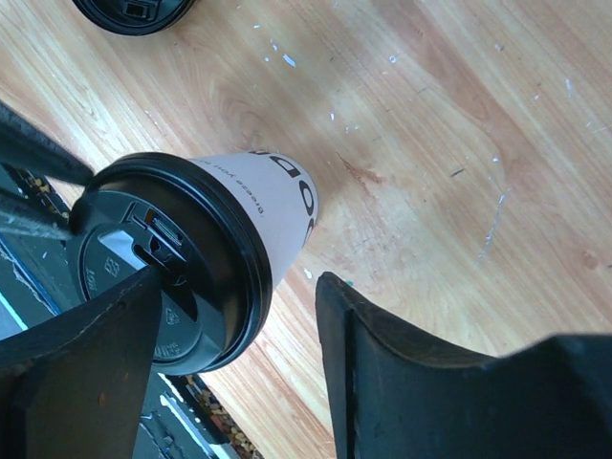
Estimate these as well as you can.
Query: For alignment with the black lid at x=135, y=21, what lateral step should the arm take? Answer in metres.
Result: left 0.064
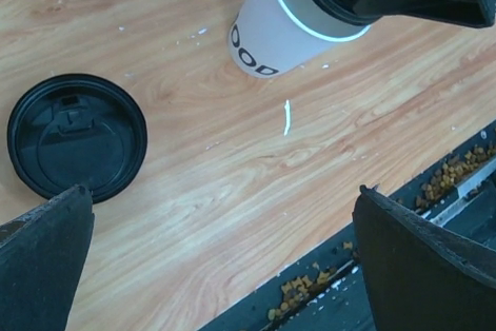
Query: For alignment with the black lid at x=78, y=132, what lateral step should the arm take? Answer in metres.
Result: left 0.104
